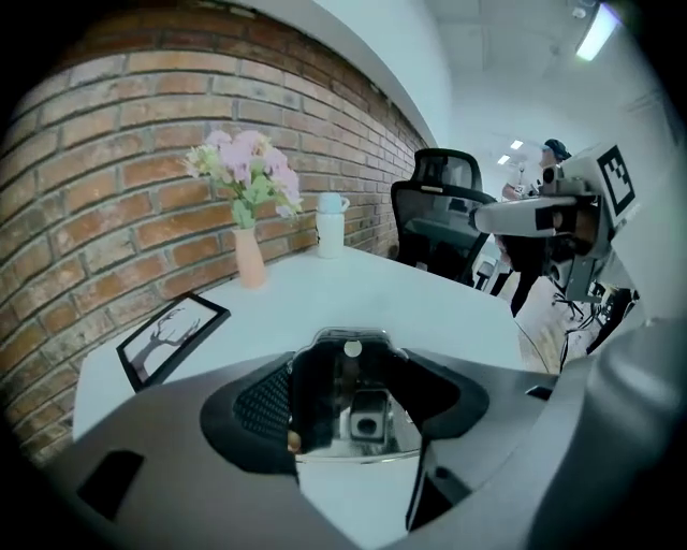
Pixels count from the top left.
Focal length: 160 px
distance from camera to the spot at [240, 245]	0.289 meters
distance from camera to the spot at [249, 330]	0.231 meters
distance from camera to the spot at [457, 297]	0.326 meters
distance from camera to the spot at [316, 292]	0.330 meters
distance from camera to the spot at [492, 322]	0.250 meters
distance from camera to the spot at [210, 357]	0.177 meters
